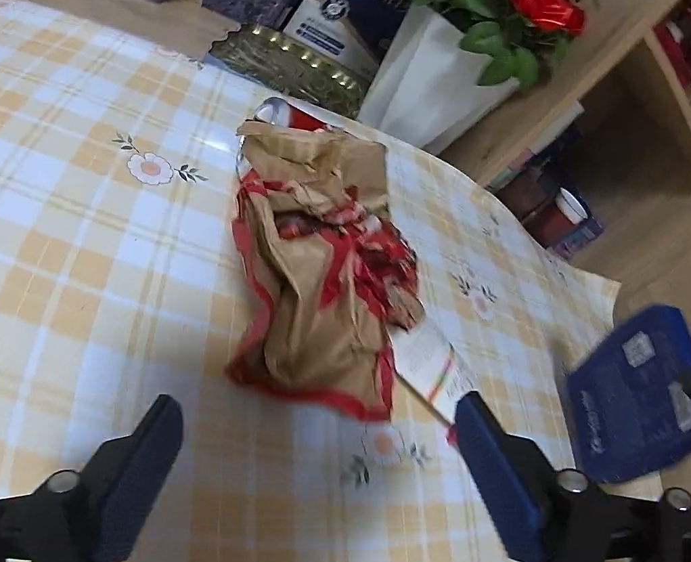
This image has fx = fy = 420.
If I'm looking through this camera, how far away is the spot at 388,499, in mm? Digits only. 206
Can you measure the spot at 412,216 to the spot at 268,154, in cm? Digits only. 21.9
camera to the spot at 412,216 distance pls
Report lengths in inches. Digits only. 15.9
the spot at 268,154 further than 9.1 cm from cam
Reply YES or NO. YES
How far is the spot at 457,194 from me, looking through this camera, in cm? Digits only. 51.3
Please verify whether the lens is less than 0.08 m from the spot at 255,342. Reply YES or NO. NO
